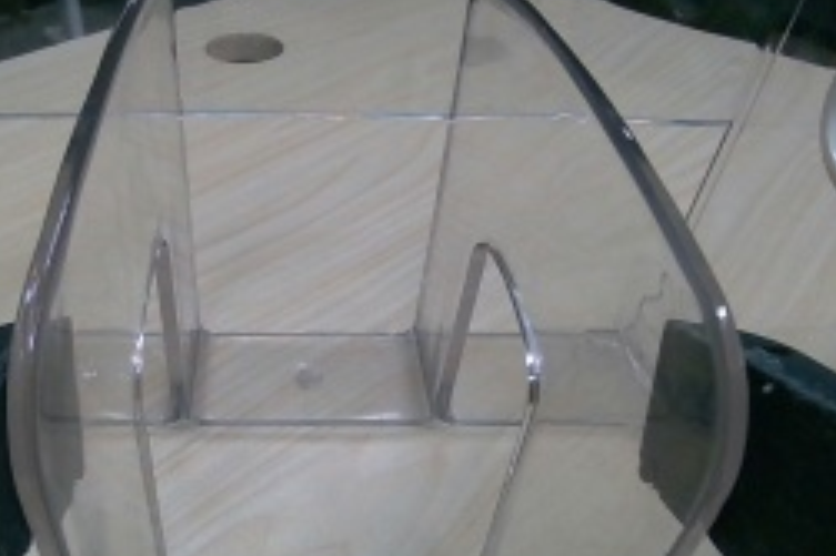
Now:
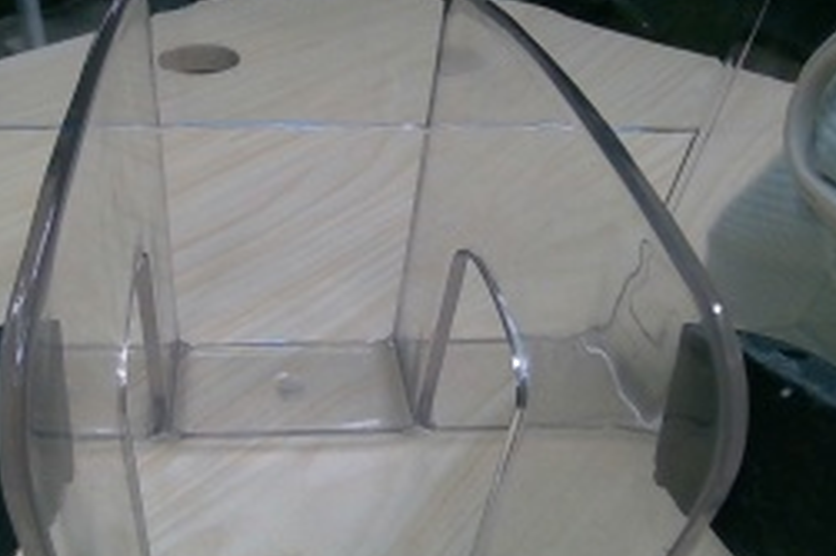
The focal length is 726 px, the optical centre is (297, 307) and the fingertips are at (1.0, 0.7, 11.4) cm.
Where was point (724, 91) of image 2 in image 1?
[759, 82]
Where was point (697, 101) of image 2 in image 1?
[734, 93]
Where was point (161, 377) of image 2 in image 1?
[180, 365]
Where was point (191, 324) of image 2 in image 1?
[213, 312]
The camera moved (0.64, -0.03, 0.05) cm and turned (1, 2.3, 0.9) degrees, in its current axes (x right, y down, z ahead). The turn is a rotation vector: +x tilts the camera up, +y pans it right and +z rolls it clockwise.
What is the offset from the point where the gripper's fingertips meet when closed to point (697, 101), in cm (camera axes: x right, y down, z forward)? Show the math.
Match in image 1: (734, 93)
Lens distortion: small
Without the rotation = (734, 93) rotated by (-1, -2.3, -0.9) degrees = (690, 105)
Parallax in x = 690 - 697 = -7 px, too small to triangulate
Depth ≈ 20.4 cm
Right of the camera ≈ 11.4 cm
Down from the camera ≈ -5.8 cm
From the fingertips = (right, down, depth) - fingertips = (11.4, -5.8, 20.4) - (1.0, 0.7, 11.4) = (10.4, -6.5, 9.0) cm
If I closed now, would that point be between the fingertips? no
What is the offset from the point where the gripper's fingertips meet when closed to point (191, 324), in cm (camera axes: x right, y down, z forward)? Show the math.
Match in image 1: (213, 312)
Lens distortion: small
Without the rotation = (213, 312) rotated by (-1, -2.3, -0.9) degrees = (183, 326)
Parallax in x = 183 - 191 = -8 px, too small to triangulate
Depth ≈ 26.0 cm
Right of the camera = (x - centre x) · depth / focal length = (191 - 297) · 26.0 / 726 = -3.8 cm
Down from the camera = (y - centre y) · depth / focal length = (324 - 307) · 26.0 / 726 = 0.6 cm
From the fingertips = (right, down, depth) - fingertips = (-3.8, 0.6, 26.0) - (1.0, 0.7, 11.4) = (-4.8, -0.1, 14.6) cm
If I closed now, would that point be between the fingertips? no
